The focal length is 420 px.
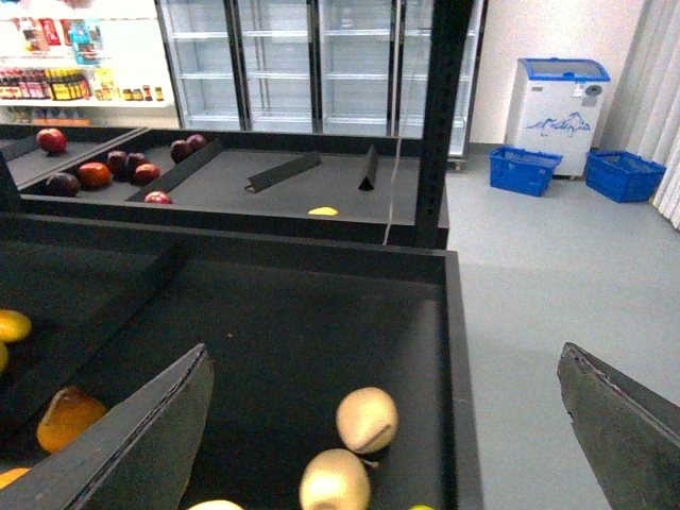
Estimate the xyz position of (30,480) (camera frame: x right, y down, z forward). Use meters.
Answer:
(-0.045, 0.032, 0.061)

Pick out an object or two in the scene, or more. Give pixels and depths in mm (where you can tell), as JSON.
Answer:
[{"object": "rail", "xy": [320, 260]}, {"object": "mango", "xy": [324, 210]}, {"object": "post", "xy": [441, 118], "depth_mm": 738}]

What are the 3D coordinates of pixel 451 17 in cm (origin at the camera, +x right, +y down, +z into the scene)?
(17.2, -37.8, 65.4)

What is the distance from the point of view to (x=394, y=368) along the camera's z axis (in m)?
0.66

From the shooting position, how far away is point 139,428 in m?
0.07

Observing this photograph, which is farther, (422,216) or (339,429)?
(422,216)

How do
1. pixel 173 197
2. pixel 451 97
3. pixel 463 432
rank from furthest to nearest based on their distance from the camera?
pixel 173 197, pixel 451 97, pixel 463 432

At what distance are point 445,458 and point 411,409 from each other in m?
0.08

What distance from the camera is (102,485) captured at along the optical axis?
0.06 meters

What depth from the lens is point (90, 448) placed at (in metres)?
0.07

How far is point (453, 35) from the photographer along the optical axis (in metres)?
0.67

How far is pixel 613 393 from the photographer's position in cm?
8.1

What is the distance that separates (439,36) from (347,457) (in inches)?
24.91

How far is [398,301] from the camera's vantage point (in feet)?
2.62

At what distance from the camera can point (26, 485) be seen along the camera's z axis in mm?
62

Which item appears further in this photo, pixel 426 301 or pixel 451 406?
pixel 426 301

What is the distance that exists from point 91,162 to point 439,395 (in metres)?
1.44

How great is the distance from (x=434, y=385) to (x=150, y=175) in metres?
1.15
